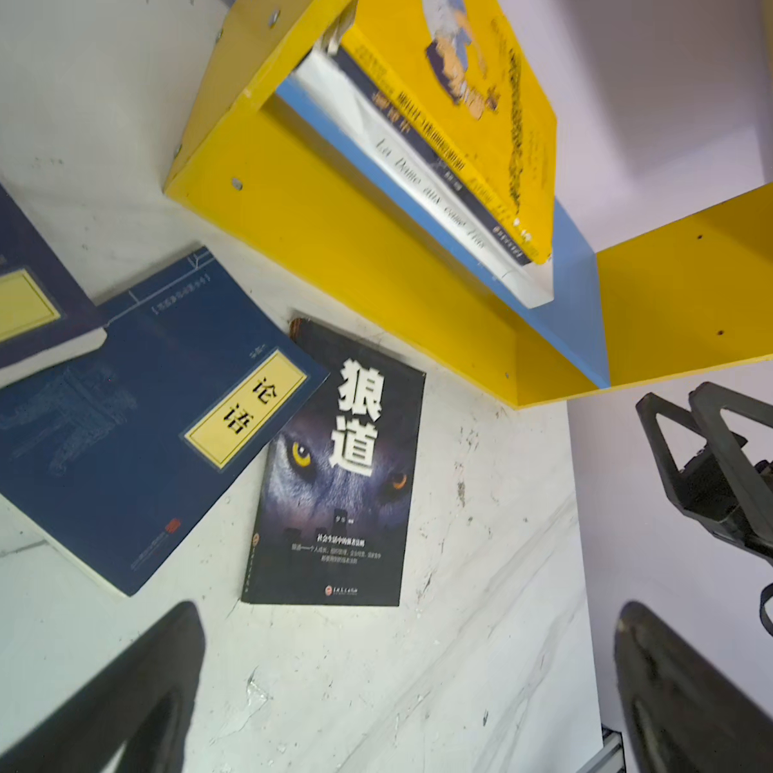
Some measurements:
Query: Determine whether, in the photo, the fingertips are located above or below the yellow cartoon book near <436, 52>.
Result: Below
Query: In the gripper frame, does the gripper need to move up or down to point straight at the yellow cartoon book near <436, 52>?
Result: Up
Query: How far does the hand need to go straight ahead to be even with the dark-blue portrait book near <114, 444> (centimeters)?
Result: About 14.9 cm
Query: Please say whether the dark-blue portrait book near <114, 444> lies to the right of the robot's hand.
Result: No
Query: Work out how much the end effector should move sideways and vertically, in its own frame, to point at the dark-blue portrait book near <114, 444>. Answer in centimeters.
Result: Left 17.0 cm, down 5.5 cm
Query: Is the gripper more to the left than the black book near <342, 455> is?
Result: No
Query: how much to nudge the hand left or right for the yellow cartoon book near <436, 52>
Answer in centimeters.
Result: Right 1.7 cm
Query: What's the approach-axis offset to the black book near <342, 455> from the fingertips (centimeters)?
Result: About 24.8 cm
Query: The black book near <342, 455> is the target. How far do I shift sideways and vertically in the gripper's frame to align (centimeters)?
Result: Left 5.8 cm, down 13.3 cm
